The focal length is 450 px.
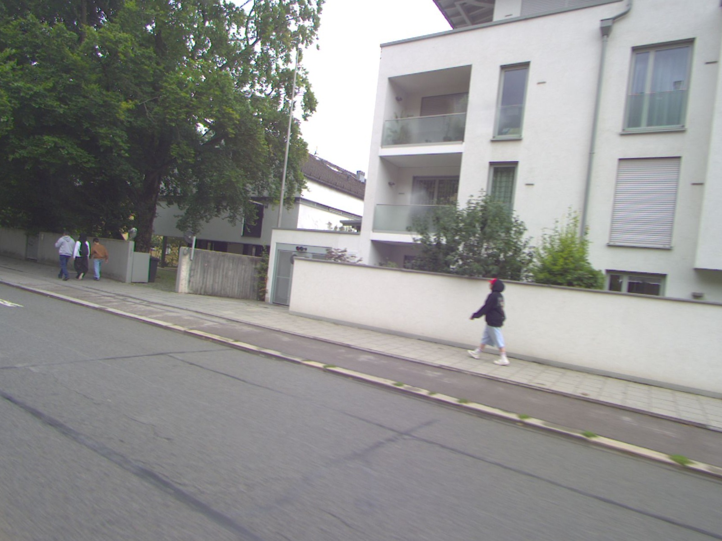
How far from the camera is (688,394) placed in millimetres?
7577

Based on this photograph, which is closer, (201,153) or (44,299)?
(44,299)

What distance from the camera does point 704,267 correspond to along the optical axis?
10077mm

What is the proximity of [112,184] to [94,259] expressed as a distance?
161 inches

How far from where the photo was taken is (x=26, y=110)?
48.8ft

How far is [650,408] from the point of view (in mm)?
6476

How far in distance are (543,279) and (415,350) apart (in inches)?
125

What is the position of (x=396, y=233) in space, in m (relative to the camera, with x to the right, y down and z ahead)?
(1.24, -1.23, 15.32)

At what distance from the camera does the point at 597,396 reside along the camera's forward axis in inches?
270

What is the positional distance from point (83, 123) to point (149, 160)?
17.7 ft

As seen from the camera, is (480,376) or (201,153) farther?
(201,153)

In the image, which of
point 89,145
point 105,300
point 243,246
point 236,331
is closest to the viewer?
point 236,331

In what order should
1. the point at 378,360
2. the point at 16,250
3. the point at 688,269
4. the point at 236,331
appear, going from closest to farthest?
the point at 378,360 → the point at 236,331 → the point at 688,269 → the point at 16,250

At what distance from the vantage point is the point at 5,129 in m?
14.2

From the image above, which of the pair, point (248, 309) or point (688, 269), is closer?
point (688, 269)

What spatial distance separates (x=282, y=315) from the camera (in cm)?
1261

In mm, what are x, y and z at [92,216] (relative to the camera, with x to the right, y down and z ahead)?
(-11268, -2170, 19363)

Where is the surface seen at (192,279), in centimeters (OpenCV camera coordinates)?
(-604, 31, 1632)

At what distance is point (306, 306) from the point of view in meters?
12.7

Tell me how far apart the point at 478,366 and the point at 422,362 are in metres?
1.06

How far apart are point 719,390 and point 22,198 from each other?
26031 millimetres

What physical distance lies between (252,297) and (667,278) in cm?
1452

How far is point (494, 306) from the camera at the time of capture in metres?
8.60
